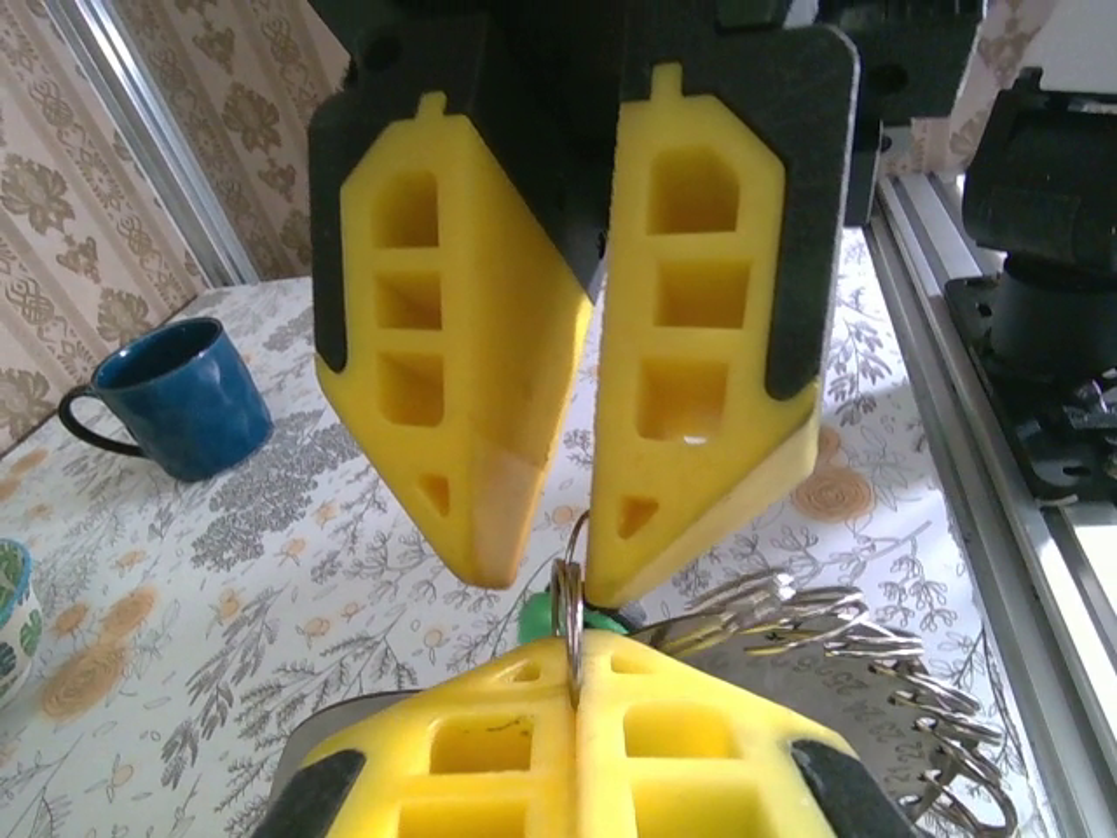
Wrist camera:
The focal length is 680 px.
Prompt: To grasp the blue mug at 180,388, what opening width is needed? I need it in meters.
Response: 0.12

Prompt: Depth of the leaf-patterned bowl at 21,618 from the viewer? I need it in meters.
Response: 0.34

